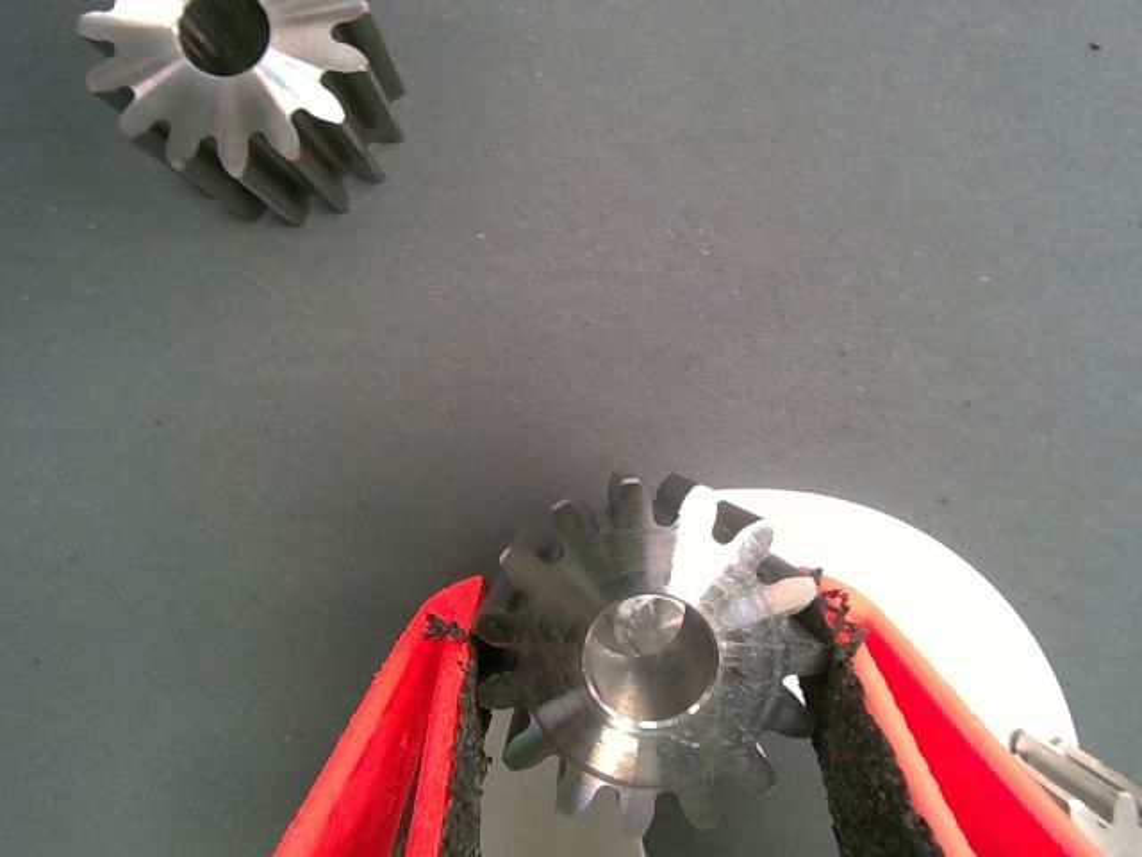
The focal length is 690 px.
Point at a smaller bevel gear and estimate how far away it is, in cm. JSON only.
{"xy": [596, 652], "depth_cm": 7.9}
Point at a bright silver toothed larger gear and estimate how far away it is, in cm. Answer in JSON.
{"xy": [259, 97], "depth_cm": 11.4}
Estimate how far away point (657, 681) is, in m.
0.078
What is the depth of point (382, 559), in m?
0.143
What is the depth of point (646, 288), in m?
0.144
